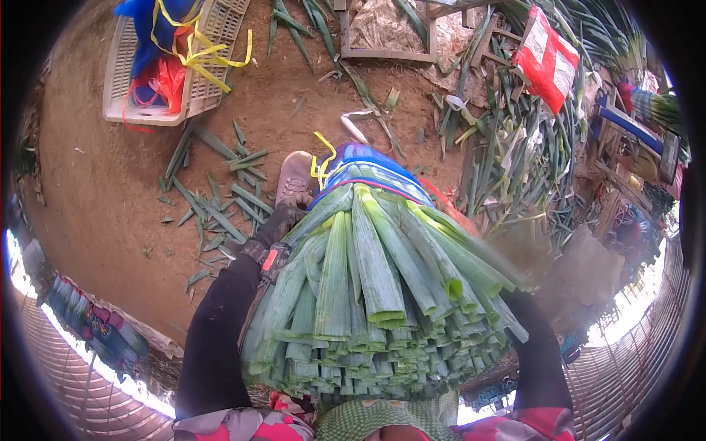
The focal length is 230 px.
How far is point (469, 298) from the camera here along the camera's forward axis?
0.182 metres

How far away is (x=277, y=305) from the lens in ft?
0.862

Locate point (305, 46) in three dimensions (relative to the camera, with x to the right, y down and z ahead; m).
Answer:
(-0.142, -0.528, 0.531)

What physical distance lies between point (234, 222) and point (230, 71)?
58.9cm

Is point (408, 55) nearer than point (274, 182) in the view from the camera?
Yes

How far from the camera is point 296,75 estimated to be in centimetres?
58.3

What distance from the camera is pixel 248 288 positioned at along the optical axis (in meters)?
0.317

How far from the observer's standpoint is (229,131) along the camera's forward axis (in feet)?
2.137

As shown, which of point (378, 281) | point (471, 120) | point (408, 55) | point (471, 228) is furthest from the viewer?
point (471, 120)

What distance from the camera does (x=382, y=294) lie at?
0.579 ft

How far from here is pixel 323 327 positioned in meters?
0.203

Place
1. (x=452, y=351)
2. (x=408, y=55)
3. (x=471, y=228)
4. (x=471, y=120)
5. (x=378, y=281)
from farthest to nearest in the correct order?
(x=471, y=120)
(x=408, y=55)
(x=471, y=228)
(x=452, y=351)
(x=378, y=281)

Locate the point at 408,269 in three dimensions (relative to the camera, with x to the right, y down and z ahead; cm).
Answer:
(5.4, 4.8, 20.7)

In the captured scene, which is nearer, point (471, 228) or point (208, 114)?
point (471, 228)

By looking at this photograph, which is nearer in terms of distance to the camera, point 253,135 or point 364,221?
point 364,221

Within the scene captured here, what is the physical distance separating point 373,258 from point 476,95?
78.8cm

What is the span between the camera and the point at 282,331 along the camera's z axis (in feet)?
0.734

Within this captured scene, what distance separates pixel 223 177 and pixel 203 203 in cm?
15.2

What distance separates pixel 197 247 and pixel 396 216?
97.6 centimetres

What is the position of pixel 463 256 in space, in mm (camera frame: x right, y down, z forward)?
(125, 41, 230)

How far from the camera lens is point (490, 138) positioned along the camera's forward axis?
72.7 centimetres

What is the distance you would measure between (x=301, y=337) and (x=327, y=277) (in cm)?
8.1

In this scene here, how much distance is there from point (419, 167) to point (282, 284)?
2.205ft
